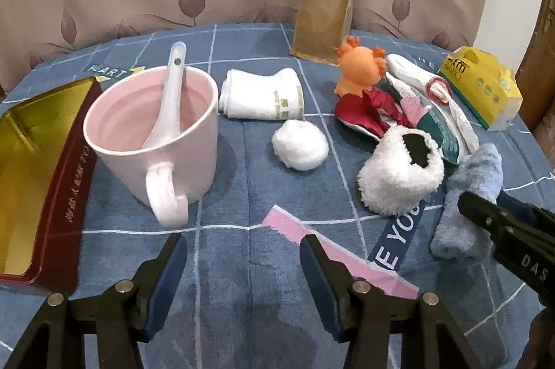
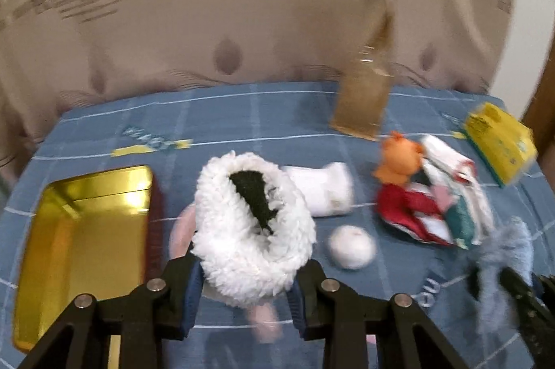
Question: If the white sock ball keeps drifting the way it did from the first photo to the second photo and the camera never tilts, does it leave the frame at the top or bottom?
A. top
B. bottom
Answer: B

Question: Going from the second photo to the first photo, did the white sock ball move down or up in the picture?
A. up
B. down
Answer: A

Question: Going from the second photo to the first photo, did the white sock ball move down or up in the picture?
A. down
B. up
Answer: B

